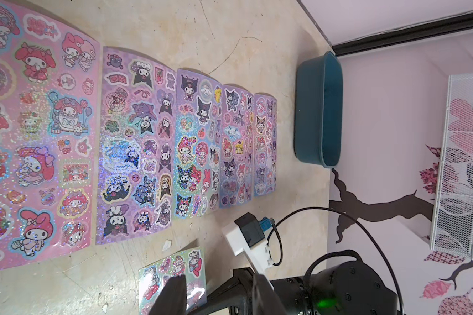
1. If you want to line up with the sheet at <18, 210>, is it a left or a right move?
left
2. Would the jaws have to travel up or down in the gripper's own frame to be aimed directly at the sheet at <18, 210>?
down
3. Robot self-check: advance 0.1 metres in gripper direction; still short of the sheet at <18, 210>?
no
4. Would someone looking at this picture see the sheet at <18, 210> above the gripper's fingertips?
yes
